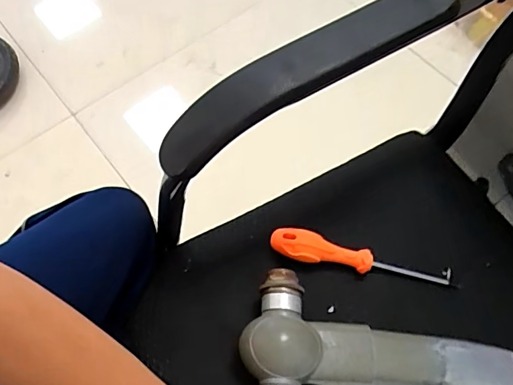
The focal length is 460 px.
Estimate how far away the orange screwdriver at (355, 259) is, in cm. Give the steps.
Edge pixels: (269, 237), (451, 282)
True size across the view ≈ 20.2 cm
Apparent size = √((451 - 269)² + (282 - 237)²) = 187 px
Distance from the camera = focal length · true size / apparent size = 460 · 20.2 / 187 = 49.7 cm
